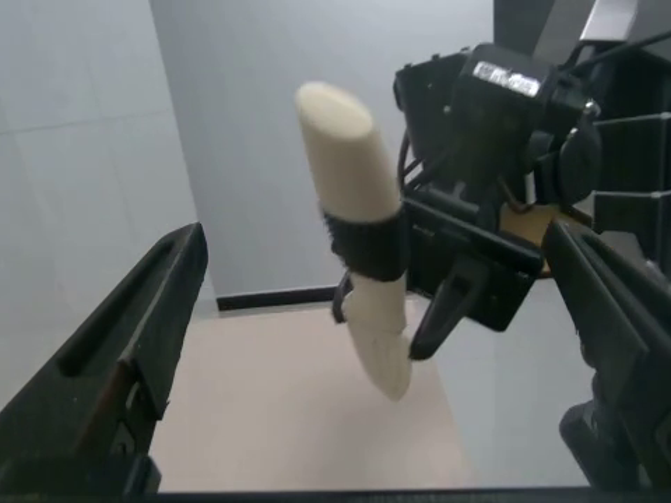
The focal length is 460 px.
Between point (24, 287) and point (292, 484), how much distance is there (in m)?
0.494

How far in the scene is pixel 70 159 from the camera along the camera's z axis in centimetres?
80.5

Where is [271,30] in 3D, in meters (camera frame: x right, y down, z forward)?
(-0.242, -0.845, 1.744)

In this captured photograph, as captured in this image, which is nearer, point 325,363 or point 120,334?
point 120,334

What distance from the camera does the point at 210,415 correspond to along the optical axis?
601 millimetres

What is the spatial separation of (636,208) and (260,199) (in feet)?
5.456

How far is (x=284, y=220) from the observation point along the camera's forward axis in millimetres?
1943

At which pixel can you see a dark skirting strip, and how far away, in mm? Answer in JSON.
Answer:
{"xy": [269, 296], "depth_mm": 2028}

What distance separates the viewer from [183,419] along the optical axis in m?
0.593

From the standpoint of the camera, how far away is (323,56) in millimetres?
1780

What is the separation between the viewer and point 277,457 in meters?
0.521

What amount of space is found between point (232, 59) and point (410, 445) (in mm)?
1654

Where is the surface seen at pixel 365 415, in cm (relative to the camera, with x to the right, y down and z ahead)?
(3.9, 21.4, 58.5)

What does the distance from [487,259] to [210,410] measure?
495mm

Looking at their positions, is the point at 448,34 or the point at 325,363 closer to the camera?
the point at 325,363

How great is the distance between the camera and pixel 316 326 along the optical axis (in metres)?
0.824

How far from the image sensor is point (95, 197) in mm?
874

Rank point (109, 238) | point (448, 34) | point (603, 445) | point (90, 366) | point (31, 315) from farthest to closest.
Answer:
point (448, 34), point (109, 238), point (31, 315), point (603, 445), point (90, 366)
